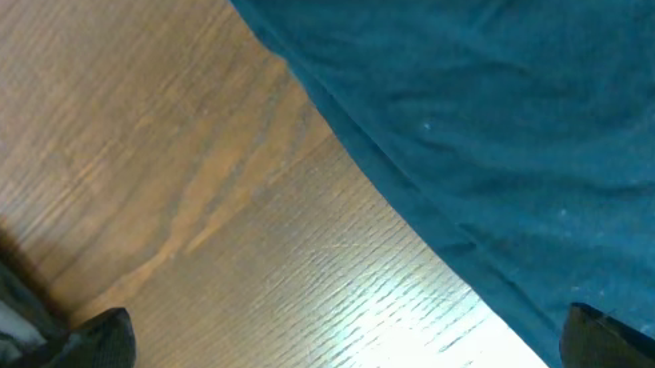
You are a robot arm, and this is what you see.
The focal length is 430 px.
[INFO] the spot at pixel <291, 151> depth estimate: 26.1 cm
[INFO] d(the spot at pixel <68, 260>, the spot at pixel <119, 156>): 9.1 cm
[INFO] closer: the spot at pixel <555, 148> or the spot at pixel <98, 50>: The spot at pixel <555, 148>
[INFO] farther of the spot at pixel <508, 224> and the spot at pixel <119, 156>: The spot at pixel <119, 156>
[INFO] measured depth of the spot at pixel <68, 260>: 31.4 cm
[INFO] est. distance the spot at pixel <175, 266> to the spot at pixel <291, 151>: 11.5 cm
